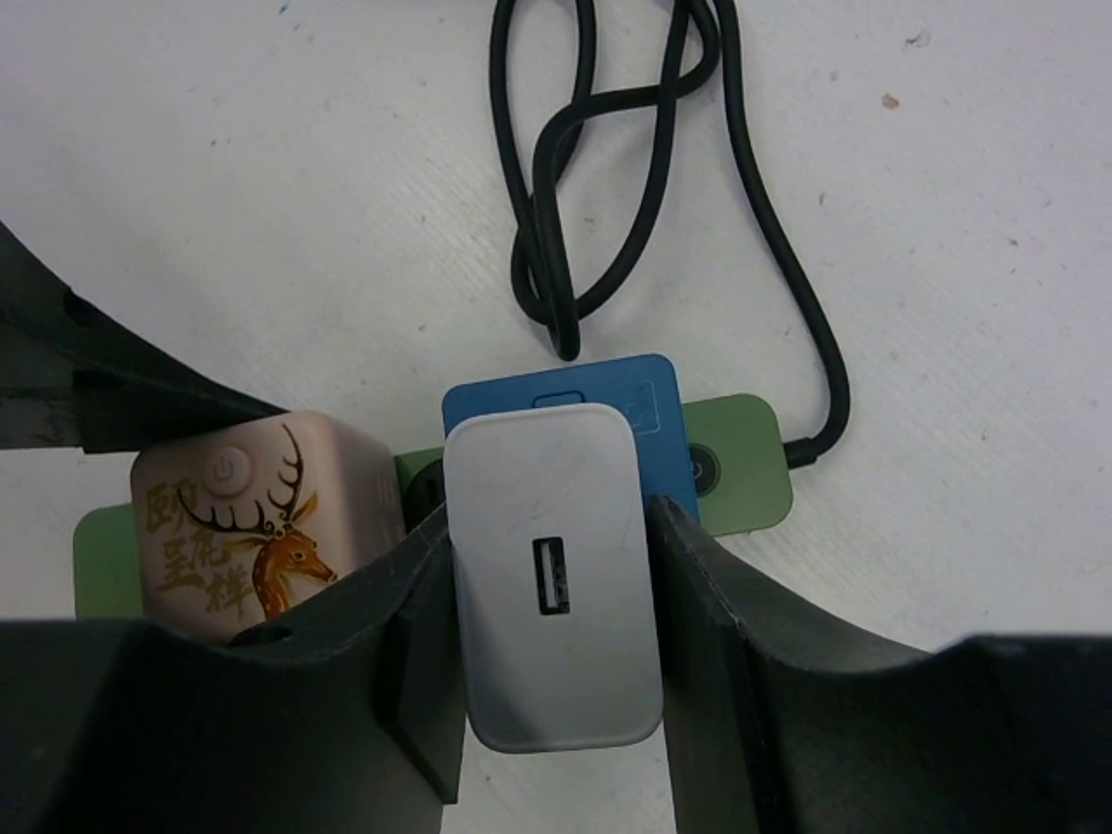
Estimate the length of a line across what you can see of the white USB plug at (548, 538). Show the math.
Physical size ≈ 5.6 cm
Endpoints: (535, 408), (569, 747)
Size in pixels = √((569 - 535)² + (747 - 408)²) = 341 px
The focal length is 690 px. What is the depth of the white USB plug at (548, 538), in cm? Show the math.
Depth = focal length × physical size / size in pixels = 690 × 5.6 / 341 = 11.3 cm
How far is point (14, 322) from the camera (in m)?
0.122
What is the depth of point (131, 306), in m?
0.274
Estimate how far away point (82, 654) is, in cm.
3.4
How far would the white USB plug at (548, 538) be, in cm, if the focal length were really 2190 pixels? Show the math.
Depth = focal length × physical size / size in pixels = 2190 × 5.6 / 341 = 36.0 cm
